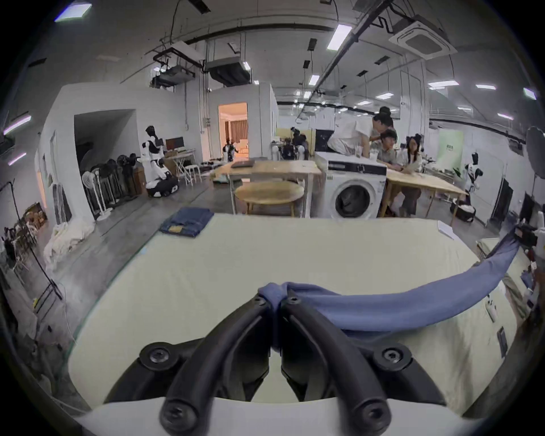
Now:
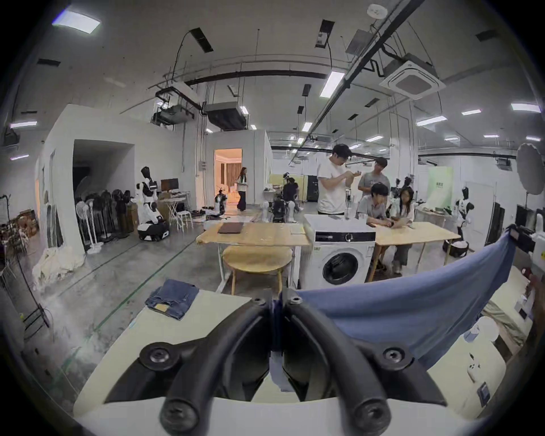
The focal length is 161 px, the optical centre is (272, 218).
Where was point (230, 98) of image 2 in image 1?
[231, 54]
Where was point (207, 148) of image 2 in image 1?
[211, 105]
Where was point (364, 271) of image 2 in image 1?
[376, 206]
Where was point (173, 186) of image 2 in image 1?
[179, 145]
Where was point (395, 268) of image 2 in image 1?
[404, 215]
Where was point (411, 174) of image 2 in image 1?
[421, 134]
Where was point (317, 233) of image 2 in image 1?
[329, 162]
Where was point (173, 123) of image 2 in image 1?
[173, 84]
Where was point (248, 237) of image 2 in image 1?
[261, 168]
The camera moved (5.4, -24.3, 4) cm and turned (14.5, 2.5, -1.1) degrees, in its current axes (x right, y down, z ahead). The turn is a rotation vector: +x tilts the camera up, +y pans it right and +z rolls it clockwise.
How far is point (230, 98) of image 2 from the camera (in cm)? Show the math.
Match in image 1: (231, 54)
Lens distortion: too large to triangulate
Depth by eye: about 574.8 cm
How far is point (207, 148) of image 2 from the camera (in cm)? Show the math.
Match in image 1: (211, 105)
Lens distortion: too large to triangulate
Depth by eye: about 554.0 cm
